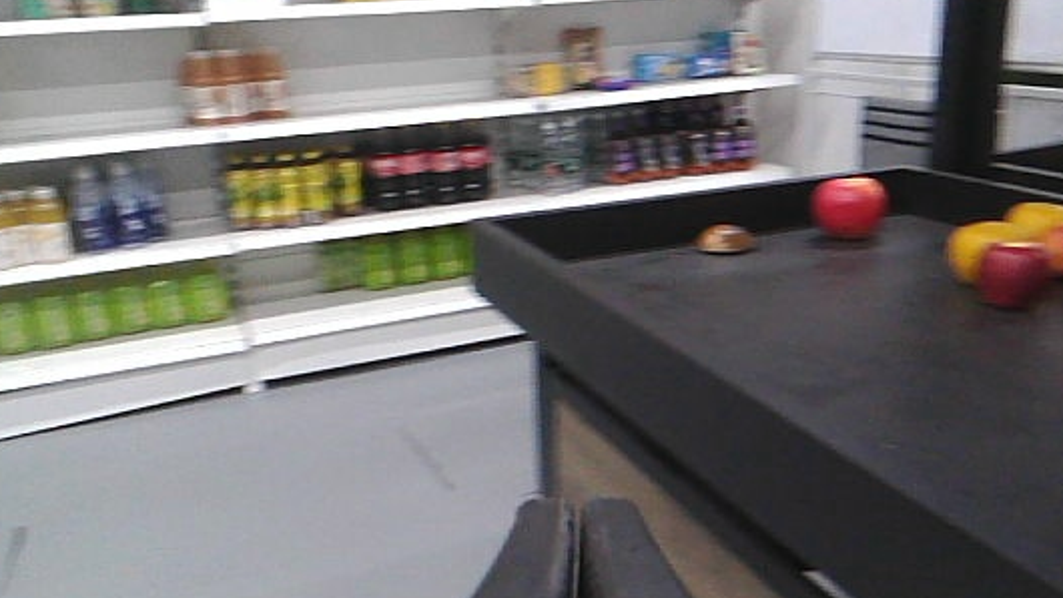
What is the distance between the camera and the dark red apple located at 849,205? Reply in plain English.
The camera is separated from the dark red apple located at 849,205 by 136.3 centimeters.
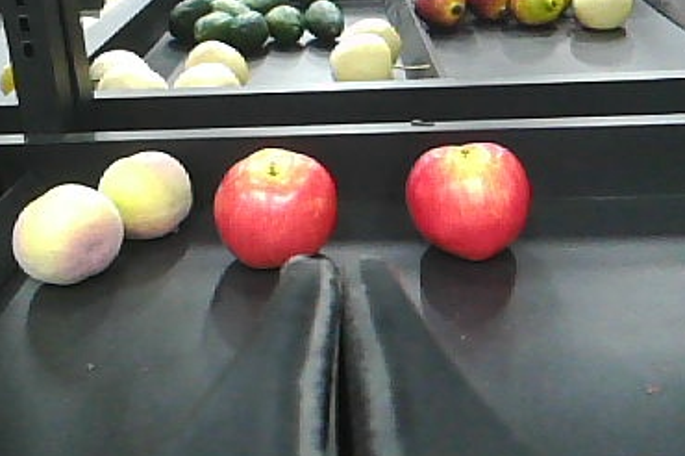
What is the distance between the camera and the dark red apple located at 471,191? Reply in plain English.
The camera is separated from the dark red apple located at 471,191 by 69.8 centimeters.
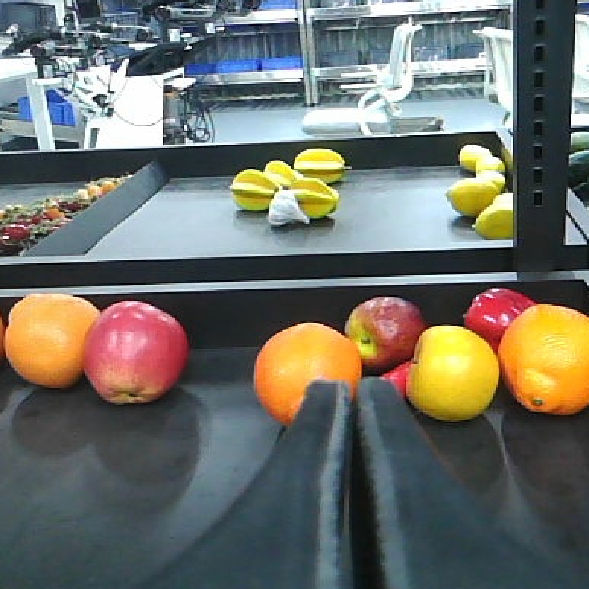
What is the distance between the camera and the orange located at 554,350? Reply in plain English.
The camera is separated from the orange located at 554,350 by 62.8 centimeters.
